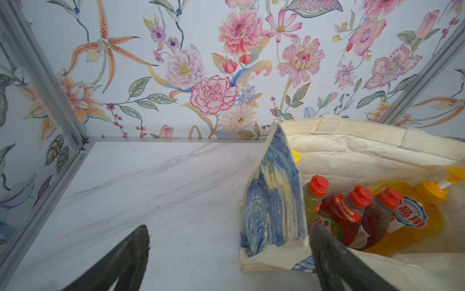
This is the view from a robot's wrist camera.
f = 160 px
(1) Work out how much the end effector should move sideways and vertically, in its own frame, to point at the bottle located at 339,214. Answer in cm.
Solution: Right 20.3 cm / down 16.0 cm.
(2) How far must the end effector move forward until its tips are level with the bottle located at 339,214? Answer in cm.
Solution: Approx. 15.0 cm.
